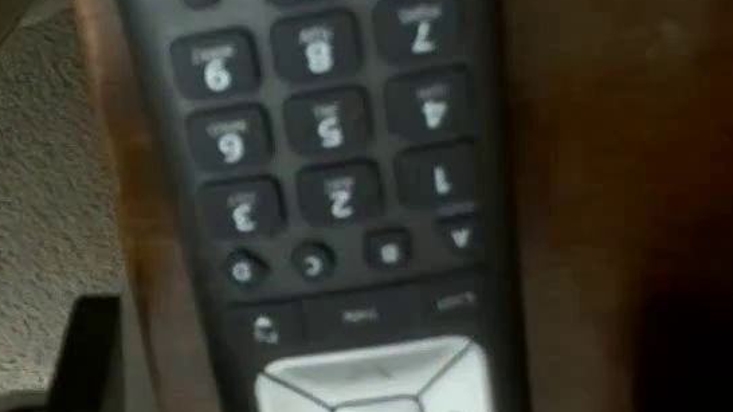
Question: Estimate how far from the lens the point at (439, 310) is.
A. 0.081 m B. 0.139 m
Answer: B

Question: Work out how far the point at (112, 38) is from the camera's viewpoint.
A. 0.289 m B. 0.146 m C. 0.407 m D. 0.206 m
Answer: B

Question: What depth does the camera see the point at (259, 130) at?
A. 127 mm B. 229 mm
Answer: A

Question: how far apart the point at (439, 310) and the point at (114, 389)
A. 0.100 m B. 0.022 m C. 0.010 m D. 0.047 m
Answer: D

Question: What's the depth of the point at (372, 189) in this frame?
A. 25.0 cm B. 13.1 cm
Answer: B

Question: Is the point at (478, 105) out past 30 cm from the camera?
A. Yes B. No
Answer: B

